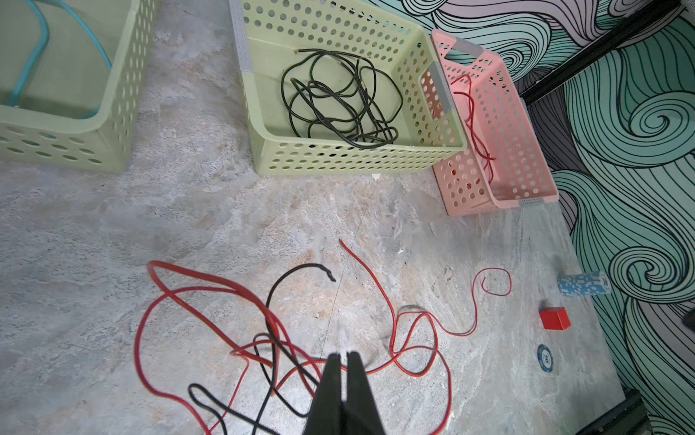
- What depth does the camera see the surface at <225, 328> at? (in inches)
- 8.8 in
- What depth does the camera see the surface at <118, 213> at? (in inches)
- 8.4 in
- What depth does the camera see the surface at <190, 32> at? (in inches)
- 11.7 in
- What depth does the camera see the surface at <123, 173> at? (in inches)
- 8.8 in
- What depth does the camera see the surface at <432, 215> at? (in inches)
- 15.7 in
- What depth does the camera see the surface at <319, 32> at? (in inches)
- 13.9 in
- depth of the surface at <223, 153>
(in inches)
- 10.8 in
